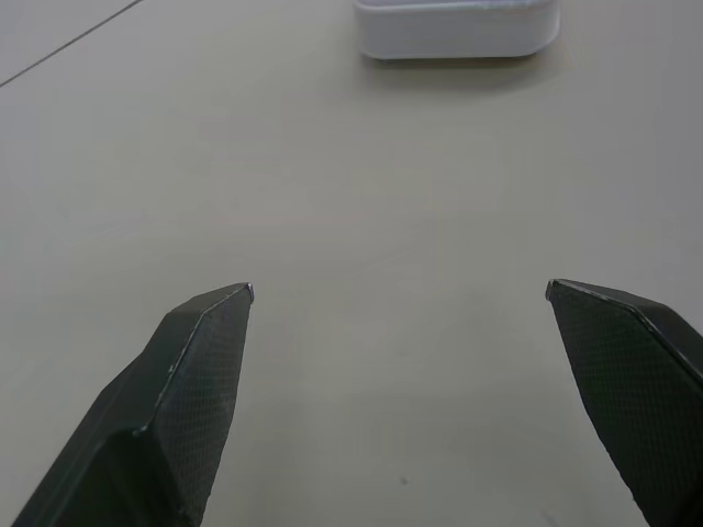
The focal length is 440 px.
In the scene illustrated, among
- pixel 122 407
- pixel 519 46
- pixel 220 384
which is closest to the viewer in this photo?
pixel 122 407

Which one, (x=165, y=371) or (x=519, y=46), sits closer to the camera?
(x=165, y=371)

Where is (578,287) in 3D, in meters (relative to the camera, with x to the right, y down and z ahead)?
(0.047, 0.005, 0.089)

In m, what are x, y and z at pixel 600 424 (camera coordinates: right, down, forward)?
(0.046, 0.030, 0.079)

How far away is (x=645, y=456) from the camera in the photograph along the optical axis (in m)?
0.067

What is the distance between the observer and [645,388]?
0.067 m

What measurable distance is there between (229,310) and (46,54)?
25.0 centimetres

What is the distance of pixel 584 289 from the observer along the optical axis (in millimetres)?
86

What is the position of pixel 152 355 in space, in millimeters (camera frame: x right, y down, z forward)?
(-29, 13, 64)

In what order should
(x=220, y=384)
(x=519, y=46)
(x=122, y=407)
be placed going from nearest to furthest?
(x=122, y=407) → (x=220, y=384) → (x=519, y=46)

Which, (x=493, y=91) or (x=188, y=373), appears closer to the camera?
(x=188, y=373)

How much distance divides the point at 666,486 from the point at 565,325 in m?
0.037

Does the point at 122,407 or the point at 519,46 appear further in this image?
the point at 519,46

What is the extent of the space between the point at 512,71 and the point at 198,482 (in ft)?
0.551

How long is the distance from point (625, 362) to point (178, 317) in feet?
0.246

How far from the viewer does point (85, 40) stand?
241 mm

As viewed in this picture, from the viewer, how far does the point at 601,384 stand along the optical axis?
0.257ft

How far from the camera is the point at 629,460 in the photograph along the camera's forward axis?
0.071 metres

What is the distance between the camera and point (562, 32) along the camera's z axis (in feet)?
0.546

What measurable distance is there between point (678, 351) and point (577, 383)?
3.0 cm

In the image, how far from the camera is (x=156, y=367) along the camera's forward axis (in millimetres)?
61

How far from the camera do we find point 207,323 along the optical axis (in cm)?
7.3

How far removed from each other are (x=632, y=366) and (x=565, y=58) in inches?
5.38
